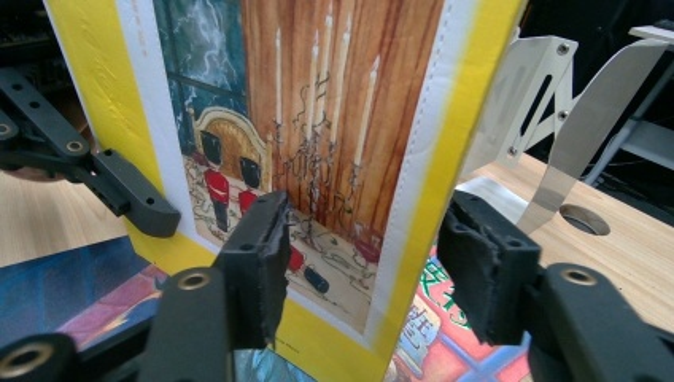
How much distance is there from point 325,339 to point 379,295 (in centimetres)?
3.9

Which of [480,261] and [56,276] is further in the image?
[56,276]

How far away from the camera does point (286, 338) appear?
0.137 meters

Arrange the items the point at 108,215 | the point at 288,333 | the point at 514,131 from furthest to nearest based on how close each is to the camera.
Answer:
the point at 514,131 > the point at 108,215 > the point at 288,333

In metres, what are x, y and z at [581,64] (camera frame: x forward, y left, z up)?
(1.417, -1.011, 0.523)

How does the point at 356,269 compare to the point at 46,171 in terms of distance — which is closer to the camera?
the point at 356,269

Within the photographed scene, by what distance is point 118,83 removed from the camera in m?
0.123

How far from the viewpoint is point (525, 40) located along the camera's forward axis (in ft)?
1.015

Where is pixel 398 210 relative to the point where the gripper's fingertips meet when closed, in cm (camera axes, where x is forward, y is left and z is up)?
(-3.2, -0.6, 0.2)

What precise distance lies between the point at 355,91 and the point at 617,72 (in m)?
0.228

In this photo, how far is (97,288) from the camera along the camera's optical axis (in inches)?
6.58

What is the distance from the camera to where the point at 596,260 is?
12.27 inches

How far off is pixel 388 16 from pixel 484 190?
0.347 metres

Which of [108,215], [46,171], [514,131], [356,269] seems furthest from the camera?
[514,131]

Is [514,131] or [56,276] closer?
[56,276]

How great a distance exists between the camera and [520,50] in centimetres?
31.8

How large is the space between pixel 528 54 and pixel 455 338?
281 millimetres

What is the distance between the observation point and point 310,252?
0.102 metres

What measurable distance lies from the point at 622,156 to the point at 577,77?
627 millimetres

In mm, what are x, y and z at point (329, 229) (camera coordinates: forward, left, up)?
(94, 2, -11)

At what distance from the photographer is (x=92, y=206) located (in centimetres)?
27.5

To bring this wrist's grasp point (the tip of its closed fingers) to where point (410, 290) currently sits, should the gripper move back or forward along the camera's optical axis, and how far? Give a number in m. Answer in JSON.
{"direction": "back", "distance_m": 0.025}

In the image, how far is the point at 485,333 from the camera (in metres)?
0.074

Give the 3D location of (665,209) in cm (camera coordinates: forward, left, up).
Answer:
(168.8, -161.6, -8.9)

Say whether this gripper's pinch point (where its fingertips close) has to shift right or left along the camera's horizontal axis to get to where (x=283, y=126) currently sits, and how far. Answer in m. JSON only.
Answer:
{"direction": "left", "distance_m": 0.022}

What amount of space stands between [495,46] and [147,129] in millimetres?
124

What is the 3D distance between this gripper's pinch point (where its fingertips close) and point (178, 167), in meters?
0.073
